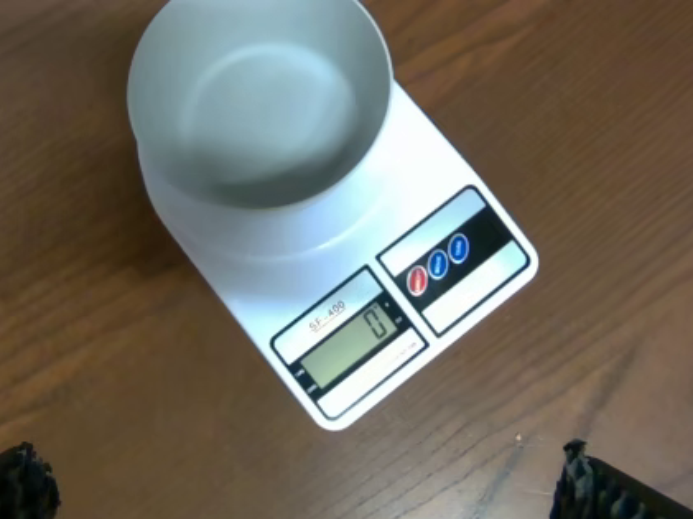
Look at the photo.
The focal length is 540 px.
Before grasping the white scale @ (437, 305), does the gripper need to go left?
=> No.
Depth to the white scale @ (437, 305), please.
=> Around 0.287 m.
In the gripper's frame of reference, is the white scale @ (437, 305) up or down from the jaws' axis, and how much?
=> 0.058 m down.
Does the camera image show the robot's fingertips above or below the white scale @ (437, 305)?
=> Below.
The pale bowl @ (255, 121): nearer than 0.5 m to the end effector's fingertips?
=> Yes.
